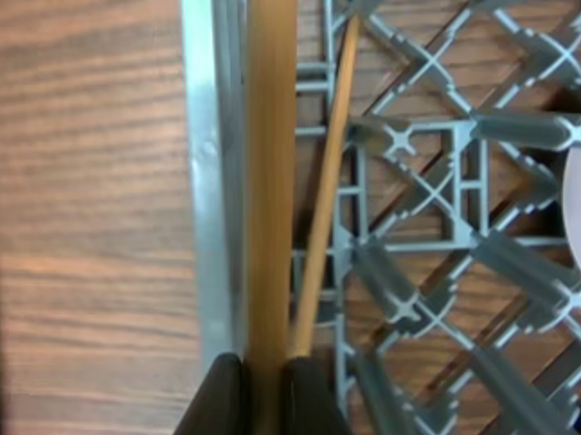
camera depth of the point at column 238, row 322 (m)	0.173
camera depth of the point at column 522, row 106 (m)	0.256
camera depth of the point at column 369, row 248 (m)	0.257
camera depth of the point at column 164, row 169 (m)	0.264
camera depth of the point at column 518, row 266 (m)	0.215
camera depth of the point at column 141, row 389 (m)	0.283
